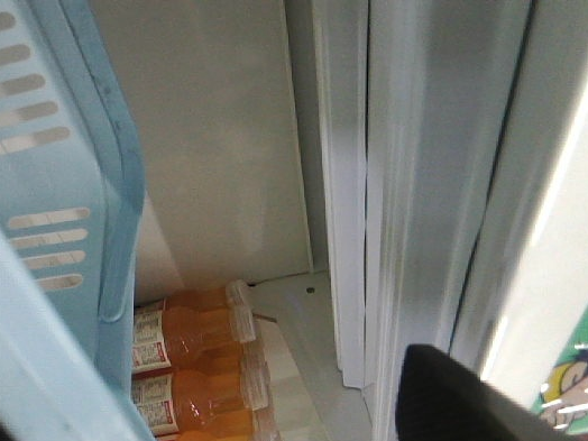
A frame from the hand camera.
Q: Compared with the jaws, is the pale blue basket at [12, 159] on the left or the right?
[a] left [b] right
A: a
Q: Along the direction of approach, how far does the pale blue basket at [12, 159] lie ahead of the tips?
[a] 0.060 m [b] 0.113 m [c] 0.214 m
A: c
